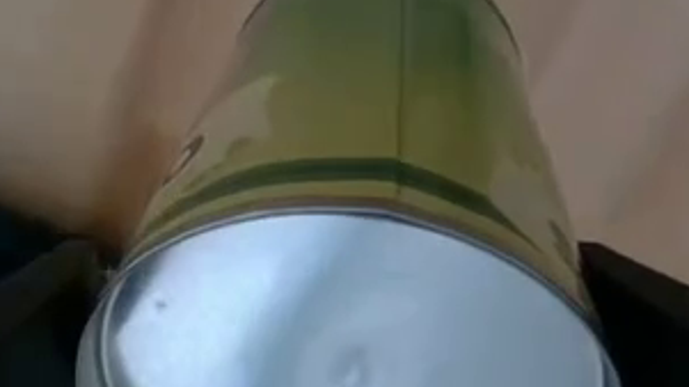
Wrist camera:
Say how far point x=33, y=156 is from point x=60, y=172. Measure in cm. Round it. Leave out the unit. 1
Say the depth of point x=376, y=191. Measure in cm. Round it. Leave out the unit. 8
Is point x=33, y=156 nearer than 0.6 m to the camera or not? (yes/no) yes
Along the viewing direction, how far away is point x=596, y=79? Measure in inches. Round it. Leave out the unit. 10
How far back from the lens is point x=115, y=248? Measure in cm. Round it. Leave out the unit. 28
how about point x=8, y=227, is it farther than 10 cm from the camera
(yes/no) yes
